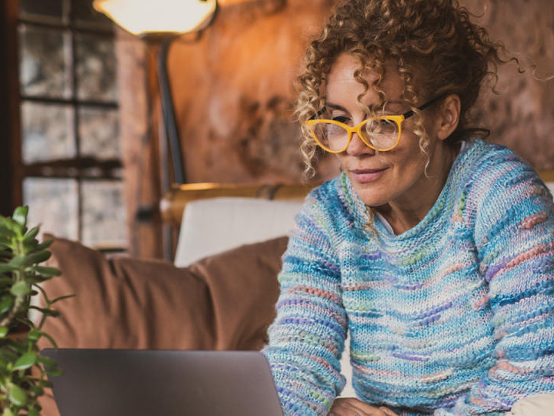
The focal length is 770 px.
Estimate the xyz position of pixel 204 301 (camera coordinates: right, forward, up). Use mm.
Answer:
(-177, 1884, -228)

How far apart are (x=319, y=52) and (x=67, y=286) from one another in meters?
0.87

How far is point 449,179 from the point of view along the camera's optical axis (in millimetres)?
1340

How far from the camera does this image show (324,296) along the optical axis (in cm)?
138

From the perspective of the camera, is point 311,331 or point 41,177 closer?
point 311,331

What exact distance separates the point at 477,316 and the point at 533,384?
0.19 meters

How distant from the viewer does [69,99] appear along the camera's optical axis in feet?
13.5

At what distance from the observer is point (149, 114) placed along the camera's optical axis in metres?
4.26

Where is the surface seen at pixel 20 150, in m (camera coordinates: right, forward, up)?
(-1.28, 3.88, 0.29)

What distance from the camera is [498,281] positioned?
46.3 inches

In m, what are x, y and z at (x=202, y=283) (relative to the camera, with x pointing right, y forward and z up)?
(-0.18, 1.91, -0.19)

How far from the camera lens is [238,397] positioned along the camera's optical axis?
35.7 inches

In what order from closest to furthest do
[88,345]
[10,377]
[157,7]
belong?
[10,377]
[88,345]
[157,7]

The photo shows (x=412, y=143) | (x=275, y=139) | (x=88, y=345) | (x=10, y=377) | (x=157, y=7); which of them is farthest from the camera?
(x=275, y=139)

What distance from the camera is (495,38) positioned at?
2.89 metres

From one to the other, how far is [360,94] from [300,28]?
262 cm

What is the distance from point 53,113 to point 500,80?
2.33 m

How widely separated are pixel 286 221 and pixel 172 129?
0.95 m

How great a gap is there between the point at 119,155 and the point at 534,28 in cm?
235

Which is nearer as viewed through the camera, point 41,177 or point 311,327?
point 311,327

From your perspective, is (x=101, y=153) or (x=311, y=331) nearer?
(x=311, y=331)

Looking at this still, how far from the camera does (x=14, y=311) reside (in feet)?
2.42

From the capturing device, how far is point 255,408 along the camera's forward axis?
3.01ft
